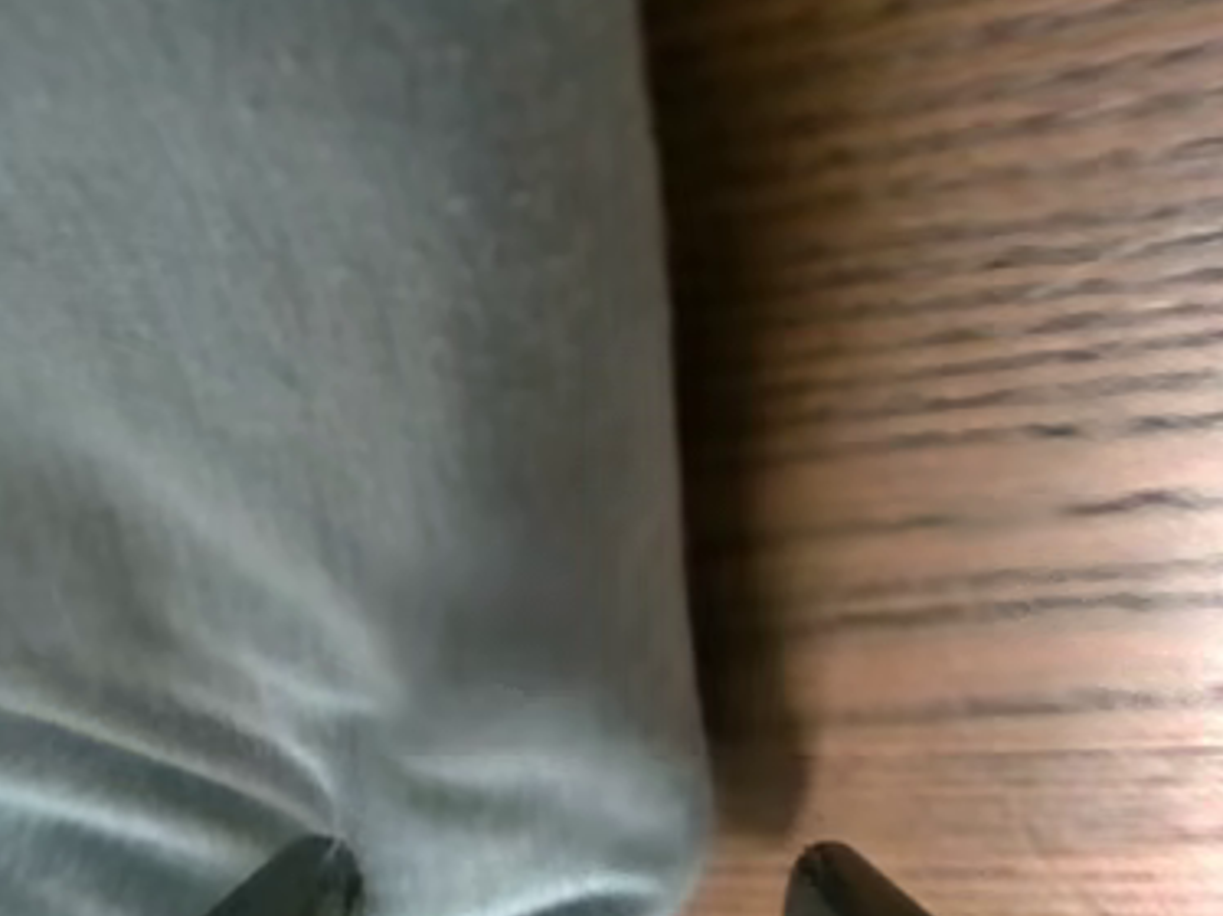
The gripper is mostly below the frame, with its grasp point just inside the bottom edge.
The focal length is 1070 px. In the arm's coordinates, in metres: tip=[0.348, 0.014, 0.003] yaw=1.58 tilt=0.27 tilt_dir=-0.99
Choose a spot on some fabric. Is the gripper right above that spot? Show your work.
Fabric: pixel (106, 475)
Spot straight below the gripper: (563, 892)
Error right in the image ≈ -0.037 m
Error up in the image ≈ 0.039 m
Image right, in the arm's axes = (cos(yaw), sin(yaw)) = (cos(1.58), sin(1.58)) = (-0.009, 1.000)
Image up, in the arm's axes = (-sin(yaw), cos(yaw)) = (-1.000, -0.009)
Move = error right · image right + error up · image up = -0.037 · (-0.009, 1.000) + 0.039 · (-1.000, -0.009) = (-0.039, -0.037) m
New position = tip + move = (0.348, 0.014) + (-0.039, -0.037) = (0.309, -0.023) m
Length of the move = √((-0.039)² + (-0.037)²) = 0.054 m
Lined up (within 0.02 m)? 0.054 ≥ 0.02, so no
